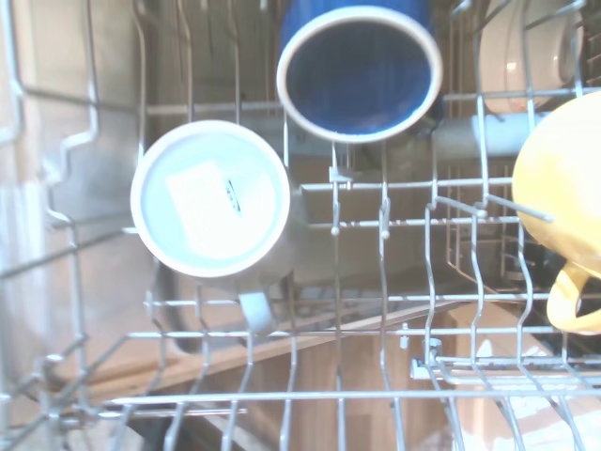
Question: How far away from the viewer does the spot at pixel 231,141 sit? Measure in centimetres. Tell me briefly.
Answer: About 27.9 cm from the camera.

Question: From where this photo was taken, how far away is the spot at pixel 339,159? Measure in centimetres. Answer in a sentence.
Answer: Its depth is about 38.4 cm.

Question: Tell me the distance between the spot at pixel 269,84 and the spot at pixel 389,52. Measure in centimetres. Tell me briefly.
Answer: approx 18.9 cm

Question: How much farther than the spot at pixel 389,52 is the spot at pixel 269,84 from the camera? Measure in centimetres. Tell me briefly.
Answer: 17.2 cm behind.

